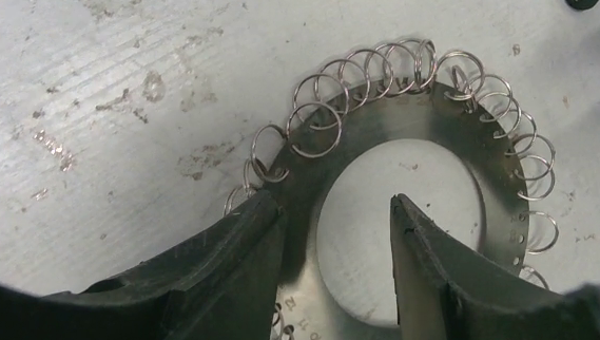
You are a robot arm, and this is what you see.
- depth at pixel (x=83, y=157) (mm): 169
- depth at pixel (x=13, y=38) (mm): 159
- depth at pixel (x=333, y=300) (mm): 201
